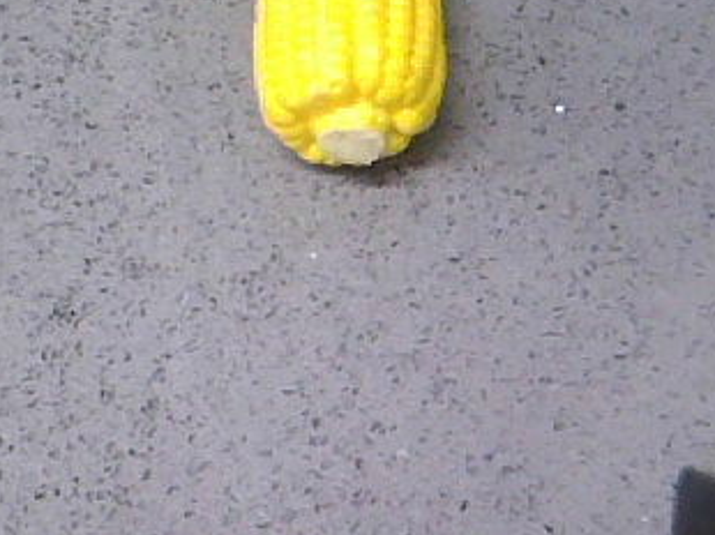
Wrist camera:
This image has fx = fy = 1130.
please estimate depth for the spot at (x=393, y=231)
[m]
0.314
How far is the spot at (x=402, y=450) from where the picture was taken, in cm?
28.1
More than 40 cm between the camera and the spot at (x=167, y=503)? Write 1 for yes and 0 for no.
0
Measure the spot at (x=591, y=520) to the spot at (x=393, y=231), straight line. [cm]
9.3
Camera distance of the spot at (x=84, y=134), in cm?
32.5
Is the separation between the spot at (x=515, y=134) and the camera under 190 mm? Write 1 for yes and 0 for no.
0
